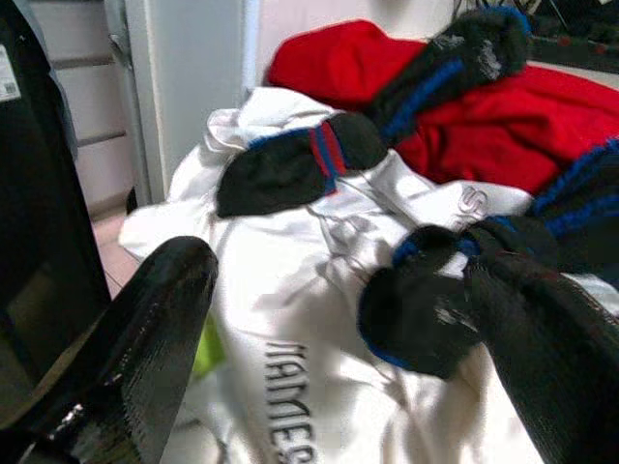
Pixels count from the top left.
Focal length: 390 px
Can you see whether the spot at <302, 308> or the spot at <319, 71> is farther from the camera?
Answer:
The spot at <319, 71>.
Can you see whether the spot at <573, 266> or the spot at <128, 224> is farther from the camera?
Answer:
The spot at <128, 224>.
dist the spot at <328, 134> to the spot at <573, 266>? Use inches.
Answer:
Around 5.8in.
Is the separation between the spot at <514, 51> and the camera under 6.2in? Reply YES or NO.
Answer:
NO.
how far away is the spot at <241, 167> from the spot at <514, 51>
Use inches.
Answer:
Around 6.8in.
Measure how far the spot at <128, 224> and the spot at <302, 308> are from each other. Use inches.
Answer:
Around 4.4in.
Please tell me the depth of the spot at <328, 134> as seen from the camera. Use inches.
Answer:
Around 9.6in.
